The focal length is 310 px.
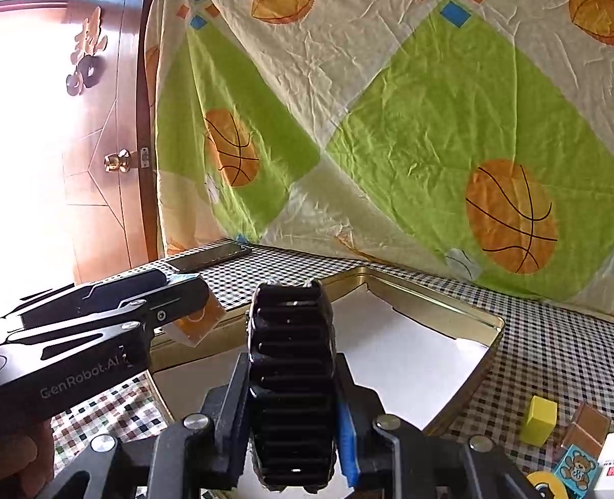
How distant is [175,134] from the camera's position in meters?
0.652

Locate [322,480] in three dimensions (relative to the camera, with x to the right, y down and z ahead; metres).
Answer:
(0.006, 0.078, 0.085)

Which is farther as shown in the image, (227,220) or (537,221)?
(227,220)

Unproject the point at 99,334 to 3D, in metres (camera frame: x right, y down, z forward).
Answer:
(-0.077, 0.030, 0.094)

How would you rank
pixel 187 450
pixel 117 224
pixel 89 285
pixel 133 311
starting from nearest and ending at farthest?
pixel 187 450 < pixel 133 311 < pixel 89 285 < pixel 117 224

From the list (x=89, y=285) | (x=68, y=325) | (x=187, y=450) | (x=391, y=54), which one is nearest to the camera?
(x=187, y=450)

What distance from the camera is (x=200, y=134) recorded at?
2.050 ft

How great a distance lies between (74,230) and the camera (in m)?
1.030

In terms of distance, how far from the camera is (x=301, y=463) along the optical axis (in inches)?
3.30

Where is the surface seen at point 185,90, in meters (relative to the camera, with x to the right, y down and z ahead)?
(-0.273, -0.378, 0.618)

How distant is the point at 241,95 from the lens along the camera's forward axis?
1.822ft

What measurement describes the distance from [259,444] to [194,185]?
0.695 metres

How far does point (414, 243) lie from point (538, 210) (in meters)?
0.214

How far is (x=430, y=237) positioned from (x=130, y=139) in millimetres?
748

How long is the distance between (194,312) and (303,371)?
0.095 metres

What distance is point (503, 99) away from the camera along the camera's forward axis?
1.126ft

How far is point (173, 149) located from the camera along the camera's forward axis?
663 millimetres

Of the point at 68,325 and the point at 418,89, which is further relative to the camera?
the point at 418,89

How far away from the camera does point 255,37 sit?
1.619 feet

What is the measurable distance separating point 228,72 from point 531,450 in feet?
2.395

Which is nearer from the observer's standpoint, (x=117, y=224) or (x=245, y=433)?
(x=245, y=433)

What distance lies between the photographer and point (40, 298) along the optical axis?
0.436 feet

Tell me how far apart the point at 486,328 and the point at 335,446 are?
25.7 centimetres
